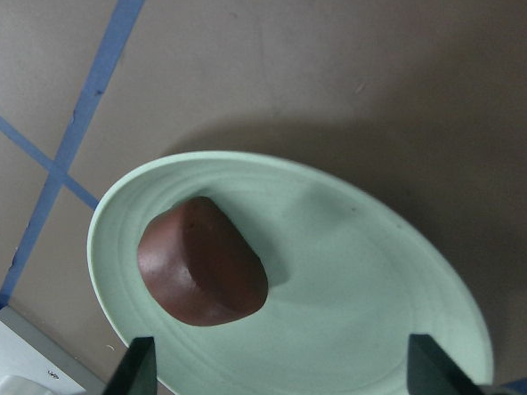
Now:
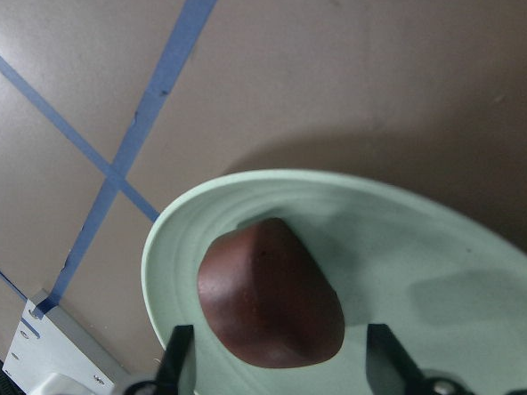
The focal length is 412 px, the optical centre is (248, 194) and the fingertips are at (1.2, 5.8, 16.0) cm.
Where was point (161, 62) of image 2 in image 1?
[94, 65]
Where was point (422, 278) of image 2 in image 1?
[323, 236]
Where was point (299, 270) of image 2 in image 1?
[224, 238]
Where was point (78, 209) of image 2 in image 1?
[23, 206]
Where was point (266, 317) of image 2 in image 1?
[198, 280]
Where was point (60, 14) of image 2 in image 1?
out of view
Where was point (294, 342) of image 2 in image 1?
[225, 300]
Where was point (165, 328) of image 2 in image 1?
[113, 308]
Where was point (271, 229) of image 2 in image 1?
[199, 206]
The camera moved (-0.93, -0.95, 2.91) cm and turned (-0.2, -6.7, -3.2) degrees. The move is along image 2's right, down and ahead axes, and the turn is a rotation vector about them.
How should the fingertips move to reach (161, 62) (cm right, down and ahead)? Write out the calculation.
In image 1: (94, 65)
Lens distortion: small
Without the rotation = (94, 65) rotated by (0.2, 6.7, 3.2) degrees = (154, 61)
Disparity in x = 154 − 161 = -7 px, too small to triangulate
Depth by eye ≈ 16.4 cm
Right of the camera = (x − centre x) × depth ÷ focal length = (161 − 248) × 16.4 ÷ 412 = -3.5 cm
Down from the camera = (y − centre y) × depth ÷ focal length = (62 − 194) × 16.4 ÷ 412 = -5.3 cm
From the fingertips = (right, down, depth) − fingertips = (-3.5, -5.3, 16.4) − (1.2, 5.8, 16.0) = (-4.7, -11.1, 0.4) cm
Between the fingers? no
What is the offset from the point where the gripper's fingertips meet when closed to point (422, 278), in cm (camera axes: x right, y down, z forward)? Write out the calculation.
In image 1: (323, 236)
Lens distortion: small
Without the rotation = (323, 236) rotated by (0.2, 6.7, 3.2) degrees = (372, 241)
Disparity in x = 372 − 422 = -50 px
Pixels from centre = 372 − 248 = 124 px
Depth = (focal length × move right − pixels from centre × move ahead) ÷ disparity = (412 × (-0.93) − 124 × 2.91) ÷ (-50) = (-383.16 − 360.84) ÷ (-50) = -744 ÷ (-50) = 14.9 cm
Right of the camera = (x − centre x) × depth ÷ focal length = (422 − 248) × 14.9 ÷ 412 = 6.3 cm
Down from the camera = (y − centre y) × depth ÷ focal length = (278 − 194) × 14.9 ÷ 412 = 3.0 cm
From the fingertips = (right, down, depth) − fingertips = (6.3, 3.0, 14.9) − (1.2, 5.8, 16.0) = (5.1, -2.8, -1.1) cm
Between the fingers? no
